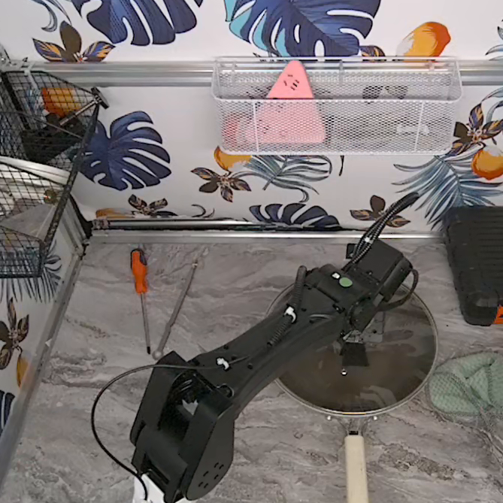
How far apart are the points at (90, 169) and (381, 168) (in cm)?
59.6
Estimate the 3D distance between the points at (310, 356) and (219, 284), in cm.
57.4
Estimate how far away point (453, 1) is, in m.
0.88
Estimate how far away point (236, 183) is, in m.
1.18
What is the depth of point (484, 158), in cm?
110.9
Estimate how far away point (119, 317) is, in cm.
110.4
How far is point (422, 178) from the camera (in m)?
1.16
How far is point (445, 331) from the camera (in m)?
1.09
